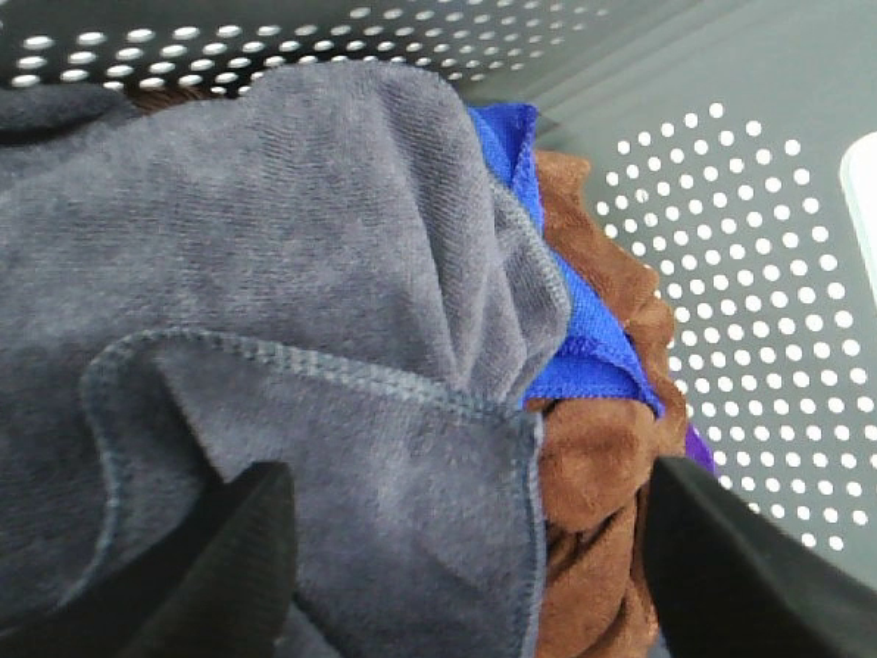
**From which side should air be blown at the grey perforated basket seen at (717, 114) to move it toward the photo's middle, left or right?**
Right

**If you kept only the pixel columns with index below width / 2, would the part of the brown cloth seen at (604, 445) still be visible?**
No

